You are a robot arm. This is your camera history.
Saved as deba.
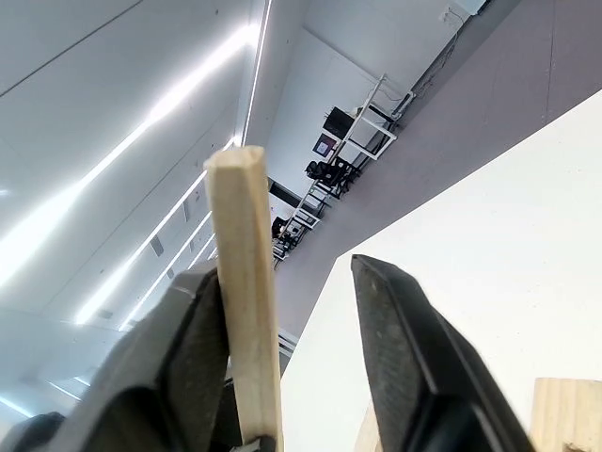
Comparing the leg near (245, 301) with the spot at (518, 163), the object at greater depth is the spot at (518, 163).
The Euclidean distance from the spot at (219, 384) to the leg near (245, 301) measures 2.6 centimeters.
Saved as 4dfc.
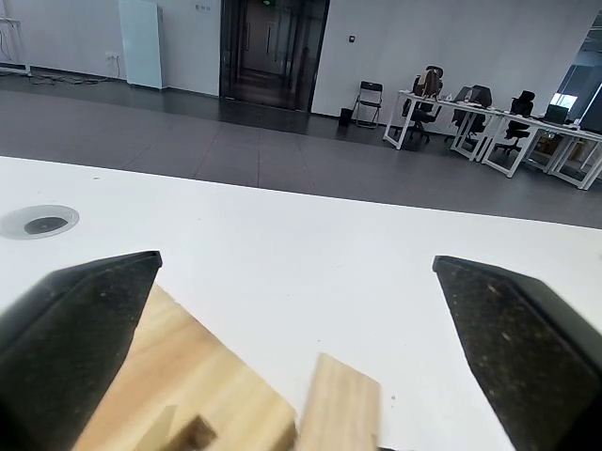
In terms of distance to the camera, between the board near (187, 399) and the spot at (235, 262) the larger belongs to the spot at (235, 262).
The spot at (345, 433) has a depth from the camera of 14.9 centimeters.
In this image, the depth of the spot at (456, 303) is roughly 8.5 centimeters.
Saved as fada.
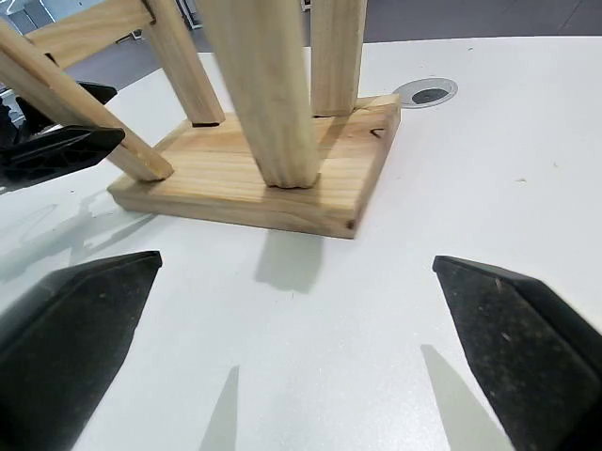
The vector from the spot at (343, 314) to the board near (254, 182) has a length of 12.0 centimeters.
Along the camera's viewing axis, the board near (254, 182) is 21.3 centimeters out.
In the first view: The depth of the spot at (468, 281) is 29.1 centimeters.
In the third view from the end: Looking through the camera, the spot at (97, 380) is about 5.3 centimeters away.
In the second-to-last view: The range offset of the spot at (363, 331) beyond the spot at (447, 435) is 6.0 centimeters.
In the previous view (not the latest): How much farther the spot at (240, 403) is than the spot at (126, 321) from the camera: 6.0 centimeters.
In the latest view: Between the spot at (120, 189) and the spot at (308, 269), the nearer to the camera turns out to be the spot at (308, 269).
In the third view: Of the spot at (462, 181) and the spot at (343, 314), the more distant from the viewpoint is the spot at (462, 181).
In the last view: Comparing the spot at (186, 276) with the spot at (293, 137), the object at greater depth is the spot at (186, 276).
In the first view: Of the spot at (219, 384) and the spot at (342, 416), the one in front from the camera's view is the spot at (219, 384).
